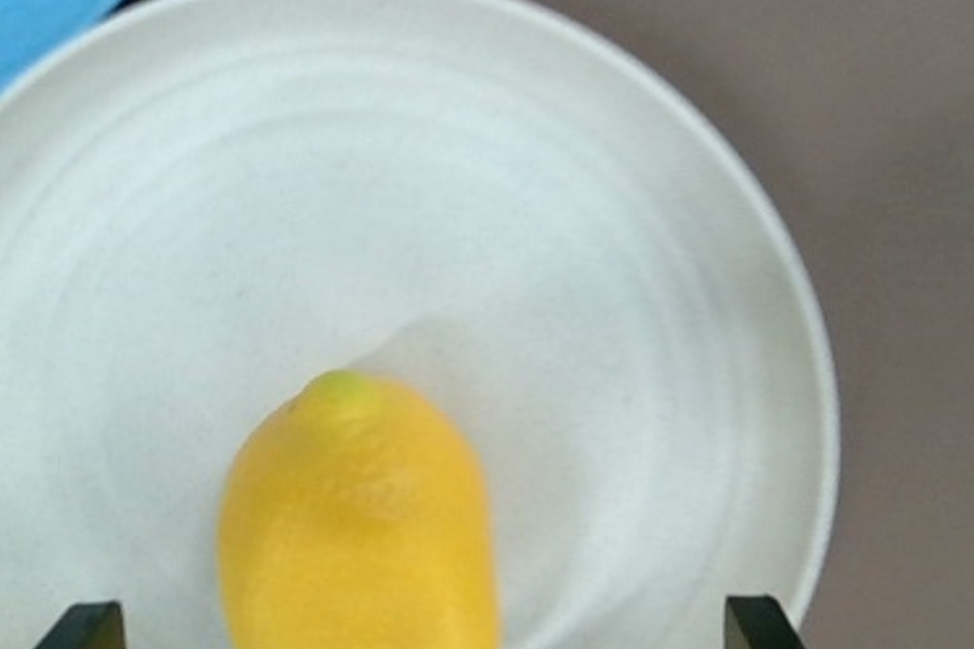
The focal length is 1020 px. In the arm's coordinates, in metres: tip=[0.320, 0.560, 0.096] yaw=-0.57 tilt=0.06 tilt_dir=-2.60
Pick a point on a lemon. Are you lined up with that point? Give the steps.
Lemon: at (357, 537)
Where the gripper would land: (440, 527)
Error right in the image ≈ -0.015 m
Error up in the image ≈ 0.000 m
Image right, in the arm's axes = (cos(yaw), sin(yaw)) = (cos(-0.57), sin(-0.57)) = (0.842, -0.540)
Image up, in the arm's axes = (-sin(yaw), cos(yaw)) = (0.540, 0.842)
Move = error right × image right + error up × image up = -0.015 × (0.842, -0.540) + 0.000 × (0.540, 0.842) = (-0.013, 0.008) m
Goal = tip + move = (0.320, 0.560) + (-0.013, 0.008) = (0.307, 0.568) m
Length of the move = √((-0.013)² + 0.008²) = 0.015 m
Lined up (within 0.02 m)? 0.015 < 0.02, so yes
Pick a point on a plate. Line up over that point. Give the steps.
Plate: at (286, 176)
Where the gripper would land: (440, 527)
Error right in the image ≈ -0.037 m
Error up in the image ≈ 0.064 m
Image right, in the arm's axes = (cos(yaw), sin(yaw)) = (cos(-0.57), sin(-0.57)) = (0.842, -0.540)
Image up, in the arm's axes = (-sin(yaw), cos(yaw)) = (0.540, 0.842)
Move = error right × image right + error up × image up = -0.037 × (0.842, -0.540) + 0.064 × (0.540, 0.842) = (0.003, 0.074) m
Goal = tip + move = (0.320, 0.560) + (0.003, 0.074) = (0.323, 0.634) m
Length of the move = √(0.003² + 0.074²) = 0.074 m
Lined up before the move (within 0.02 m)? 0.074 ≥ 0.02, so no
